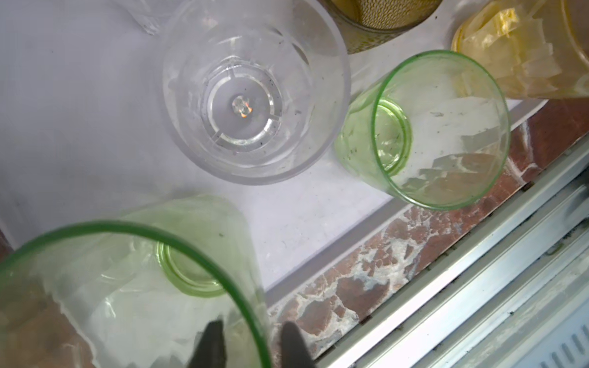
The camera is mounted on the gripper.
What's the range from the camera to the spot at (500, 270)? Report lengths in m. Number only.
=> 0.283
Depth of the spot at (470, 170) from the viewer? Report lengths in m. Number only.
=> 0.191
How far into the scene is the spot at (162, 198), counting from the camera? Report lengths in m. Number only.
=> 0.215
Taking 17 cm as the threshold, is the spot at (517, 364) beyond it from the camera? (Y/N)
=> Y.
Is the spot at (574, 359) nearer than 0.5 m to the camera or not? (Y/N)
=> Y.
